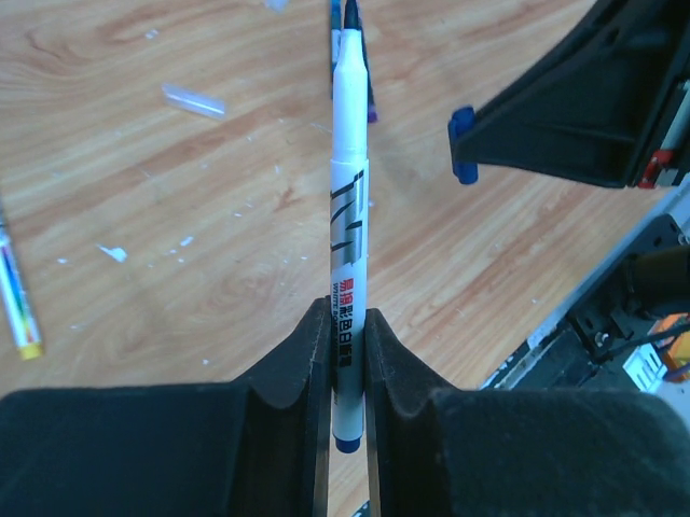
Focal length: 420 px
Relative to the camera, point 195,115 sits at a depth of 29.3 centimeters.
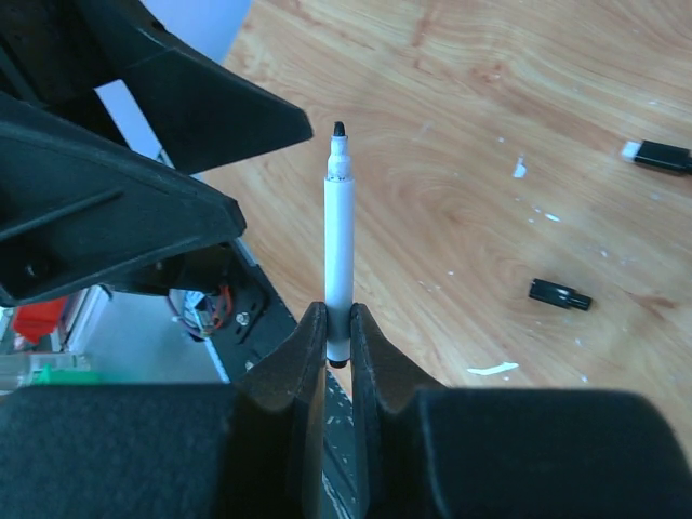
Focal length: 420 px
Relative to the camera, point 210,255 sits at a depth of 47.2 centimeters.
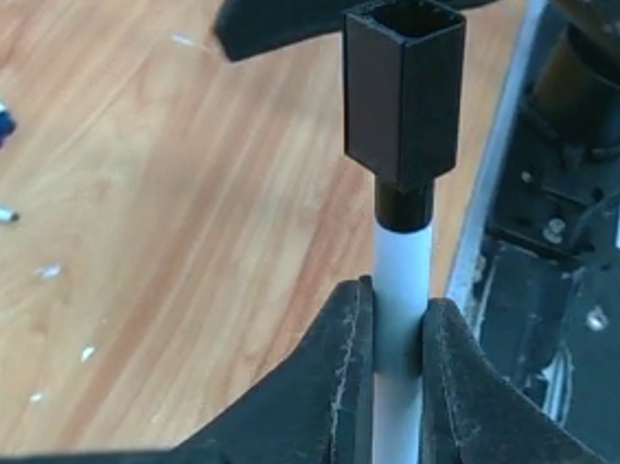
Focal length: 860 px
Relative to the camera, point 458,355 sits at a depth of 10.8 centimeters.
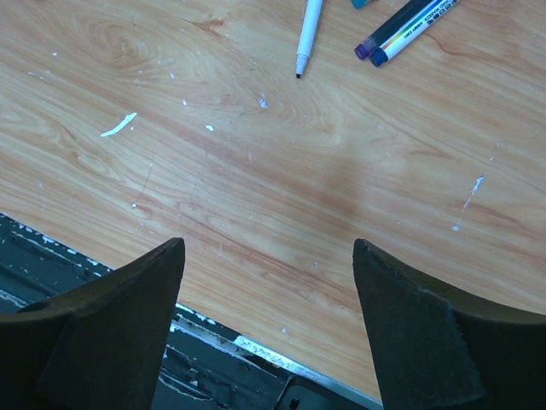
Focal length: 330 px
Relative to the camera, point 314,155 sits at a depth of 23.6 centimeters.
